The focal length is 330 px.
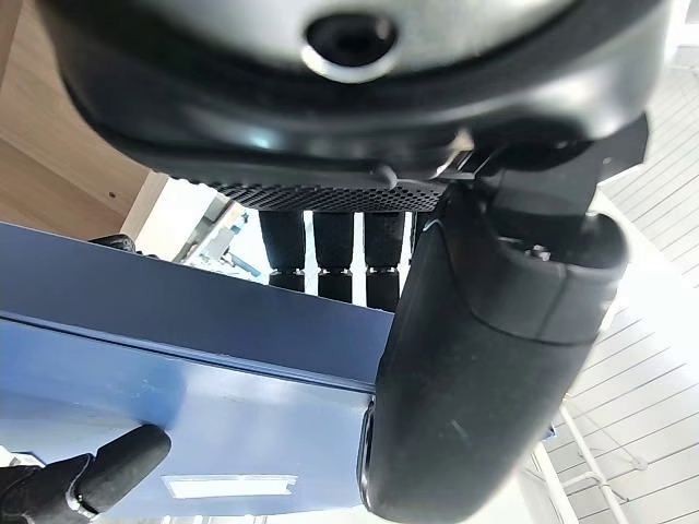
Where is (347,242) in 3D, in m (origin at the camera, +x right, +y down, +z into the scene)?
(-0.007, -0.014, 0.139)

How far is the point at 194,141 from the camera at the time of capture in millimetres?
56

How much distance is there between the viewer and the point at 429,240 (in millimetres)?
67

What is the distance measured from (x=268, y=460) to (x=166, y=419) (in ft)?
0.172

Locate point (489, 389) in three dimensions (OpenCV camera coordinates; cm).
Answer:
(2.4, 2.2, 6.3)

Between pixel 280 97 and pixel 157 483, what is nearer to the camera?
pixel 280 97

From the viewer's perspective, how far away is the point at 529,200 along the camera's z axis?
5.2cm

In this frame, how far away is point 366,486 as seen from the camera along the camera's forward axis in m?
0.096

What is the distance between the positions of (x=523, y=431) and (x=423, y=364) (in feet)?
0.083

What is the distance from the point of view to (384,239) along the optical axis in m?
0.130

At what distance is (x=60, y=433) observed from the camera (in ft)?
0.484

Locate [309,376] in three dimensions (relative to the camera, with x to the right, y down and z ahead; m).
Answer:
(-0.017, 0.031, 0.103)

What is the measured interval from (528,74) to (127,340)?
122 millimetres

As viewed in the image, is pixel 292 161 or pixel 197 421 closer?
pixel 292 161

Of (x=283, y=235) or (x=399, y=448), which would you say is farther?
(x=283, y=235)

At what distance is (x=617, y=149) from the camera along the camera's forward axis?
52mm

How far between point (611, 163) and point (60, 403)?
19.1cm

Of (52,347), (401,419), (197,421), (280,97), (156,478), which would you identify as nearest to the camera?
(280,97)

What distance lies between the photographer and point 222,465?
16.6cm

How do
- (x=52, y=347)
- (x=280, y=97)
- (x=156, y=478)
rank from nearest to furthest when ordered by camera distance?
(x=280, y=97) → (x=52, y=347) → (x=156, y=478)

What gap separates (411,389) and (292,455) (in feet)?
0.372

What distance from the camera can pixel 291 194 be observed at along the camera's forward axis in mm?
83

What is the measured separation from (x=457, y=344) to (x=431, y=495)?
46mm
